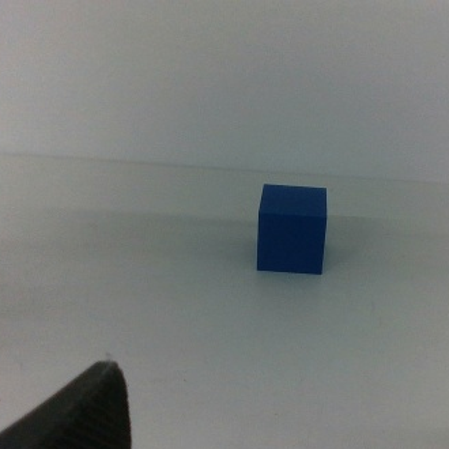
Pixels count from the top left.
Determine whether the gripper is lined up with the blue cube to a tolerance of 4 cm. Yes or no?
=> No
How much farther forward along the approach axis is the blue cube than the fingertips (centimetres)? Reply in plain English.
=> Only counting the approach direction, the blue cube is forward of the fingertip plane by 33.3 cm.
